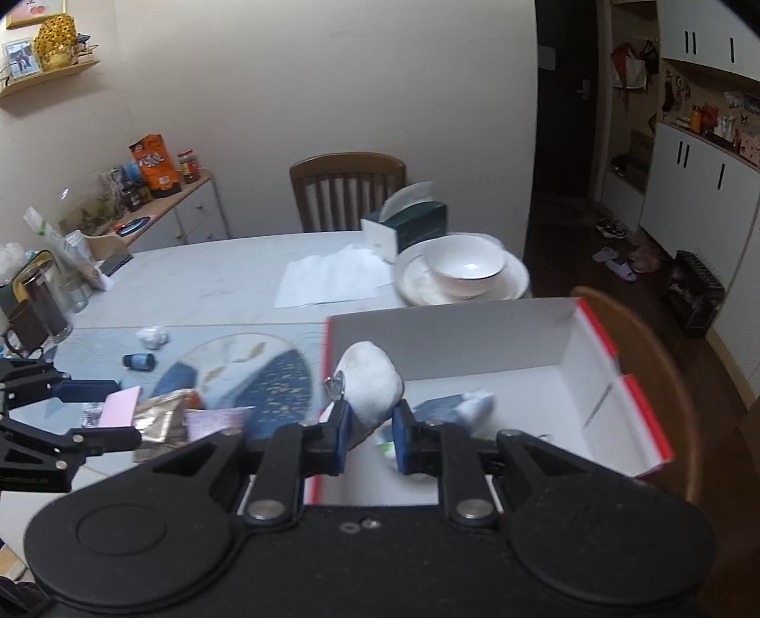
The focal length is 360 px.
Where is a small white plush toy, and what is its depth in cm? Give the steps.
Position in the image: (373, 382)
Edges: (363, 341), (378, 426)
Span in the image = sqrt((378 - 363)**2 + (426 - 341)**2) = 86 px
Real span ~ 3.6 cm
Distance from the camera = focal length * real span / span in the image = 360 * 3.6 / 86 = 15.1 cm
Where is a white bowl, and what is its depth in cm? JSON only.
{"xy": [465, 265], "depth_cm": 49.5}
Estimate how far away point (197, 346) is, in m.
0.51
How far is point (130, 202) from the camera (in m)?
1.08
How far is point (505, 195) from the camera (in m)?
1.28
